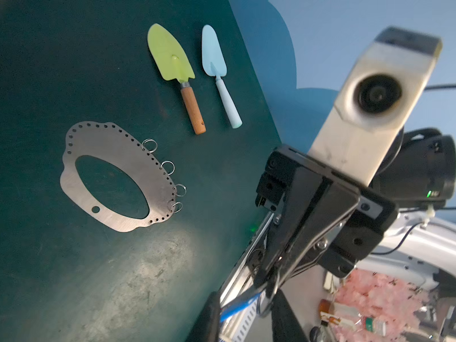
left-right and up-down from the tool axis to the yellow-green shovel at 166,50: Left by 13.6 cm; up by 14.1 cm.
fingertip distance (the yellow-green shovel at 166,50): 40.3 cm.
